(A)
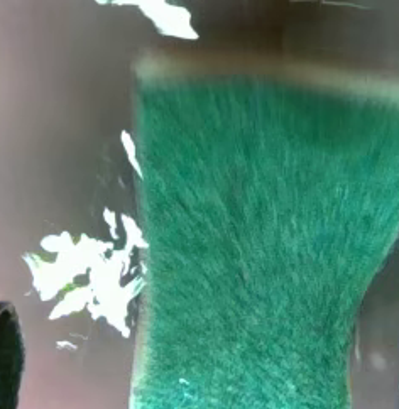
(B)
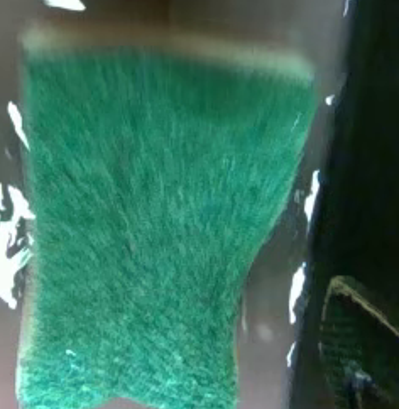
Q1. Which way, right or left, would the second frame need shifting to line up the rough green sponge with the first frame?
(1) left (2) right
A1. (2)

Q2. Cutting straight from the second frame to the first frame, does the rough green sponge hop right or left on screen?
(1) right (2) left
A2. (1)

